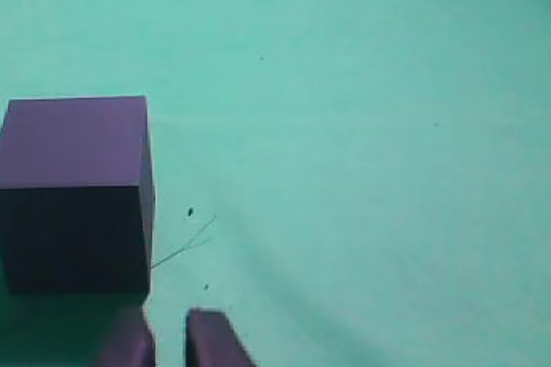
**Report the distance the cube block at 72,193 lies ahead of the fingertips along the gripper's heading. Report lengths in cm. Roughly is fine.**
14 cm

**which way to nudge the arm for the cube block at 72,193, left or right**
Left

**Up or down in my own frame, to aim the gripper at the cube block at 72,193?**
Down

